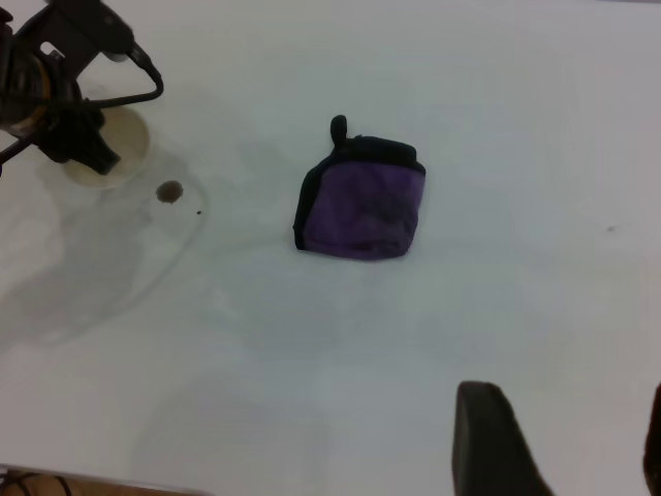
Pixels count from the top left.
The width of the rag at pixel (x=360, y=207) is 10.8 cm.
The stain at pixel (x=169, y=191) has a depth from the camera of 59.3 cm.
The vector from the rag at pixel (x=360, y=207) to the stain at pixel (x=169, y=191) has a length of 18.3 cm.
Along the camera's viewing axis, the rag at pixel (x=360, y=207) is 55.0 cm out.
